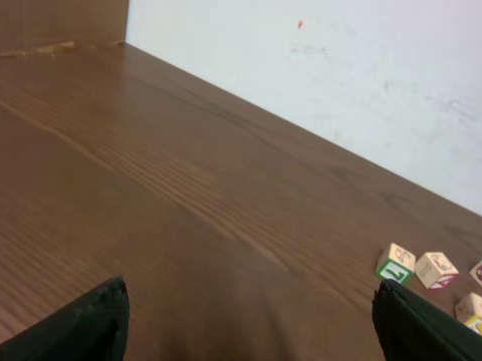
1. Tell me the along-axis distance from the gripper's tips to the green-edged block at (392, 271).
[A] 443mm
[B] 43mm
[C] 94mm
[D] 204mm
[D] 204mm
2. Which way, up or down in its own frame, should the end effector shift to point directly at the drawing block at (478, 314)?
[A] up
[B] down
[B] down
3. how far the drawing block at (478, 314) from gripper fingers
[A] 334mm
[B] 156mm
[A] 334mm
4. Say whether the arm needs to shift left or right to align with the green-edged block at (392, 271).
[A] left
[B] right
[B] right
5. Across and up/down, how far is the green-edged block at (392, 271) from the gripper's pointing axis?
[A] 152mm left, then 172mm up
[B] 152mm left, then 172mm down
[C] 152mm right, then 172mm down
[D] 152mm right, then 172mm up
[C] 152mm right, then 172mm down
